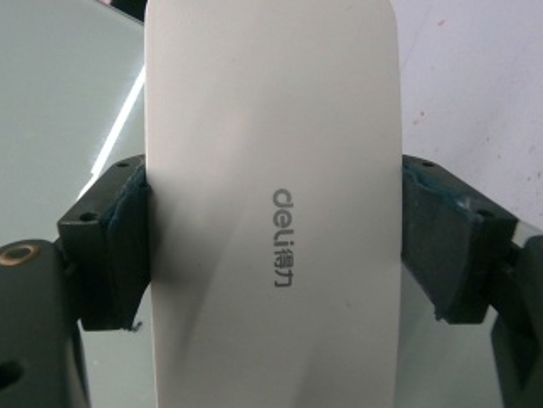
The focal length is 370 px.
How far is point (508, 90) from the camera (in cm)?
19.5
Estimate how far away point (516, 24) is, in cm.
20.7
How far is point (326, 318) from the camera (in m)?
0.096
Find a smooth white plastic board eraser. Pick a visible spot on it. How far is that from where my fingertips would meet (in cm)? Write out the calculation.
Where the fingertips would meet: pixel (269, 188), depth ≈ 10.8 cm
Smooth white plastic board eraser: pixel (274, 152), depth ≈ 9.3 cm
Ahead = object depth - fingertip depth = 9.3 - 10.8 = -1.5 cm
Right of the fingertips ≈ 0.1 cm
Down from the fingertips ≈ -0.9 cm
Straight-line distance = √(ahead² + right² + down²) = √((-1.5)² + 0.1² + (-0.9)²) = 1.8 cm
